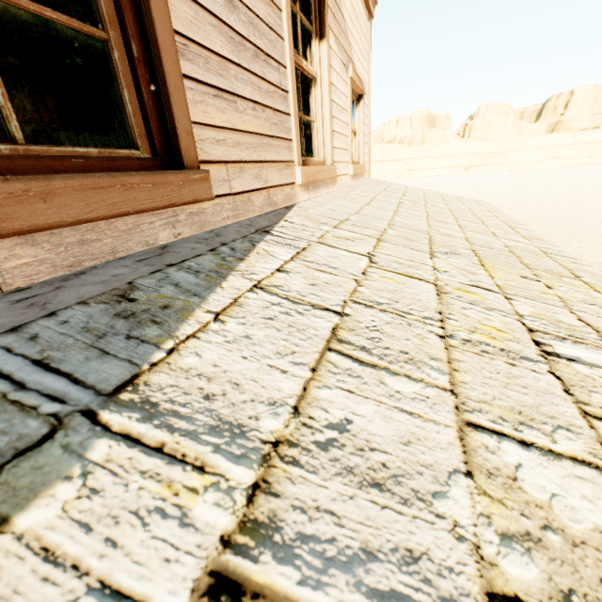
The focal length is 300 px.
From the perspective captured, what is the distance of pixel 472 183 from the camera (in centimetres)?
5247

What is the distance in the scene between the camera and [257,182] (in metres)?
1.94

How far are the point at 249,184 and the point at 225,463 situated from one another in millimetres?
1704

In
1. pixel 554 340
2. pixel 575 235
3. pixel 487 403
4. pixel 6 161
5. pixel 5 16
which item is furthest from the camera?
pixel 575 235

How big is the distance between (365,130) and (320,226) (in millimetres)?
4647

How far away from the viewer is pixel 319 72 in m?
3.11

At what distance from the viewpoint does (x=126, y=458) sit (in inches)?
17.8

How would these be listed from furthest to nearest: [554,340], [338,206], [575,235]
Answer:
[575,235] → [338,206] → [554,340]

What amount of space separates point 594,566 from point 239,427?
0.56m

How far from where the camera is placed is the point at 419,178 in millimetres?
77125

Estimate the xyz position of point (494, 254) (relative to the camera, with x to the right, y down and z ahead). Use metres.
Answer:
(1.37, -0.33, 2.14)

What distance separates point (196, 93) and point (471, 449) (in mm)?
1669

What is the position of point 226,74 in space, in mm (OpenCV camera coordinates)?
(-390, -1180, 1570)

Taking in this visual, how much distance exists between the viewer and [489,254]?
83.1 inches

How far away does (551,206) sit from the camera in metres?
24.6

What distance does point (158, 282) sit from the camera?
3.11 feet

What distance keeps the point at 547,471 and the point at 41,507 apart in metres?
0.81

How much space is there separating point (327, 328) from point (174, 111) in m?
1.09

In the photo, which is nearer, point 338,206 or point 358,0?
point 338,206

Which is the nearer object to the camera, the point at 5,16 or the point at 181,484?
the point at 181,484

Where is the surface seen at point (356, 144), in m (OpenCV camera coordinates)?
(0.99, -2.76, 5.31)

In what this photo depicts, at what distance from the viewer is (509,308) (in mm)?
1256

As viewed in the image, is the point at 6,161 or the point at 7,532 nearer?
the point at 7,532
